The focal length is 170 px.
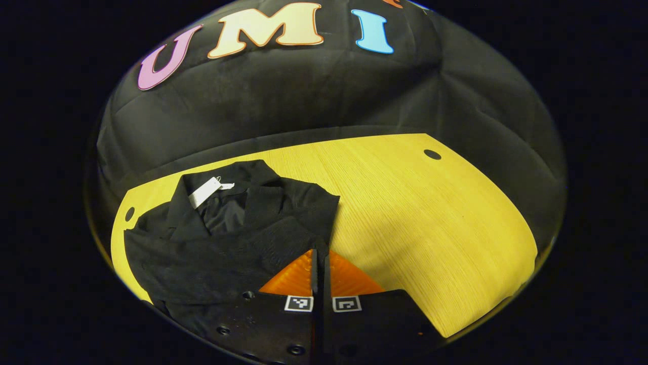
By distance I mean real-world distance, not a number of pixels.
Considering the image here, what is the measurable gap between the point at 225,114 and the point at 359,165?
41.5 cm

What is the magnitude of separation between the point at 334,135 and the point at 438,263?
525 millimetres

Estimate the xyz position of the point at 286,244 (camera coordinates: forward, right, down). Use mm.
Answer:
(167, -43, 78)

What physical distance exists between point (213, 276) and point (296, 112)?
49.9 cm

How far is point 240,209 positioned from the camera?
208mm

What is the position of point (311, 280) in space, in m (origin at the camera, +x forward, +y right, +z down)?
(0.089, -0.008, 0.073)

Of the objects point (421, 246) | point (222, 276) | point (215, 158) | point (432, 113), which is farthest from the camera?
point (432, 113)

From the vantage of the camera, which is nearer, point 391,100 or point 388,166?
point 388,166

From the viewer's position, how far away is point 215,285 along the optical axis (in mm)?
115

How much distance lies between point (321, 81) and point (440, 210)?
0.50m

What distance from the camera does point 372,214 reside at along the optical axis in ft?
0.69

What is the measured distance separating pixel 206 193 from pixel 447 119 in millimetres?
1023

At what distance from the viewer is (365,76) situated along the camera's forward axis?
0.42 m

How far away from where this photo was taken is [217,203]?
0.711 ft

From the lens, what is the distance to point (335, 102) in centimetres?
46.7

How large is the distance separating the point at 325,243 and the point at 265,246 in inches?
2.78

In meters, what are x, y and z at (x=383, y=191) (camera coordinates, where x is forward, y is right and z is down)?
(0.244, 0.095, 0.013)

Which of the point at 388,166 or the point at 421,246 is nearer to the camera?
the point at 421,246

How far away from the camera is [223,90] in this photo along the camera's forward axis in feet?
1.04

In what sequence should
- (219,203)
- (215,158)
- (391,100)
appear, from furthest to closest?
(391,100), (215,158), (219,203)

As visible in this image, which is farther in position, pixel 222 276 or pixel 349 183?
pixel 349 183

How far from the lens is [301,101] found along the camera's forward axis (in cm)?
43.2

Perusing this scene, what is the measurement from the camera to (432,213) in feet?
0.69
